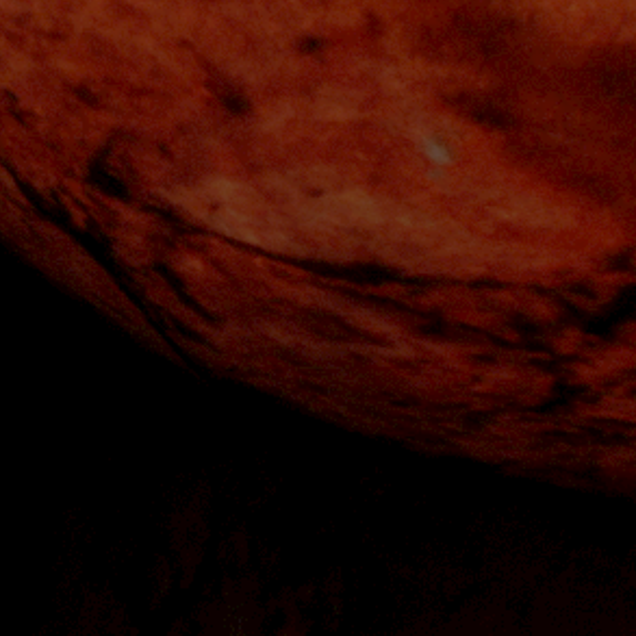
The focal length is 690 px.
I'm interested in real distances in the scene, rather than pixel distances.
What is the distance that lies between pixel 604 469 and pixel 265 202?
253cm

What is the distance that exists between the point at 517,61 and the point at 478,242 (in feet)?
2.95

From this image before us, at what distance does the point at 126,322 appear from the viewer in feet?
20.1

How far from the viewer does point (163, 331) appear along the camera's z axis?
17.8 feet

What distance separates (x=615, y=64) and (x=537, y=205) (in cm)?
67

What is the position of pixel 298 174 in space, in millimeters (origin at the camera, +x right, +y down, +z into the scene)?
(-113, -712, 3393)

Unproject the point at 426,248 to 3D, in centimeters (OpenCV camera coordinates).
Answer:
(48, -34, 337)

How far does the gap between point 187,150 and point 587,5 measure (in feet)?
6.85

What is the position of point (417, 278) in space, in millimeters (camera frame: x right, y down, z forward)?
(464, -208, 3555)

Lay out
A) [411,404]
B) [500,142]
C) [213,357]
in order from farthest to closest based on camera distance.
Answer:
[213,357]
[411,404]
[500,142]

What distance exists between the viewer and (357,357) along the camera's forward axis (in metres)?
4.36

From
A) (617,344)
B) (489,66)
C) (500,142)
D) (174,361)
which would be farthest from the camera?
(174,361)

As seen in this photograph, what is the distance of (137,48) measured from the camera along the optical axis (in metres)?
3.25

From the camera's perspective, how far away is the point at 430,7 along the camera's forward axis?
2.46 metres

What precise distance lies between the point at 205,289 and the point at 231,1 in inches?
86.6

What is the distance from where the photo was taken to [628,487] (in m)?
4.56

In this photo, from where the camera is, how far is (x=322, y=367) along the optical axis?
4.71 m

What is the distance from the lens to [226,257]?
422 centimetres

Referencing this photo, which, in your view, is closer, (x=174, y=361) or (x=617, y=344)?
(x=617, y=344)

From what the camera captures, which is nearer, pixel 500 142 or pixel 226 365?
pixel 500 142

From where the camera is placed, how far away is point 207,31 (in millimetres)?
2973

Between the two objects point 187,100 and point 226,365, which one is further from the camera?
point 226,365

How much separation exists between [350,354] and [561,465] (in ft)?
4.76
